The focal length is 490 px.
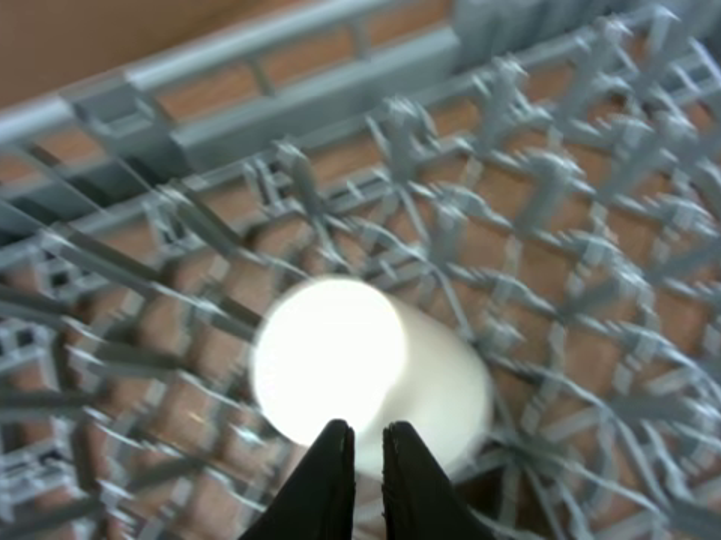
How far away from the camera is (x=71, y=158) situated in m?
0.259

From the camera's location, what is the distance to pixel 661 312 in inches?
10.46

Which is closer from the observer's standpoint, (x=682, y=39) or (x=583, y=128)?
(x=682, y=39)

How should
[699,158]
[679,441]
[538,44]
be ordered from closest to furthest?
1. [679,441]
2. [699,158]
3. [538,44]

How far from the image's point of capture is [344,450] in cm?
8.2

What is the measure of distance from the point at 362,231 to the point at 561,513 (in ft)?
0.597

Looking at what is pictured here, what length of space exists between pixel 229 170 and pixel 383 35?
0.444ft

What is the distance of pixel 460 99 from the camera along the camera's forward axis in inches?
12.09

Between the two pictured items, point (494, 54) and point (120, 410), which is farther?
point (494, 54)

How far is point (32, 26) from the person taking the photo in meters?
0.283

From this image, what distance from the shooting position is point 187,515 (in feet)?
0.847

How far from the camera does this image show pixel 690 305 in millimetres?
265

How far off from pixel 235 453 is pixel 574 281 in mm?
210

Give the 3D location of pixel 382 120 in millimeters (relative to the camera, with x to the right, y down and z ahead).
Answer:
(14, -93, 303)

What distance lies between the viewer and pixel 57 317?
275 mm

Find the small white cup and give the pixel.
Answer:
(341, 368)

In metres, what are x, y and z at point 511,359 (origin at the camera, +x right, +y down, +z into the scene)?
(0.083, 0.049, 0.266)

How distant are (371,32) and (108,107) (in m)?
0.173
